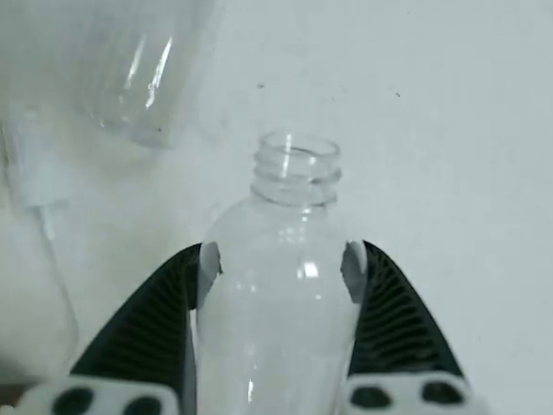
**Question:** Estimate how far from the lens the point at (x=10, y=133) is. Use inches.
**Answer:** about 7.7 inches

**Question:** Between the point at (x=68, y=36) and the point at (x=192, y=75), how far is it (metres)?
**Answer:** about 0.054 metres

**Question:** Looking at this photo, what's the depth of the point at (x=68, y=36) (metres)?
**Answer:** about 0.187 metres

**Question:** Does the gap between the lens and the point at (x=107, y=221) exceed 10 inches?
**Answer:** no

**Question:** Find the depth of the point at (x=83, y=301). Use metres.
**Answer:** about 0.219 metres

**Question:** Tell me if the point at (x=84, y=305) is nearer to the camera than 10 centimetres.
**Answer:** no

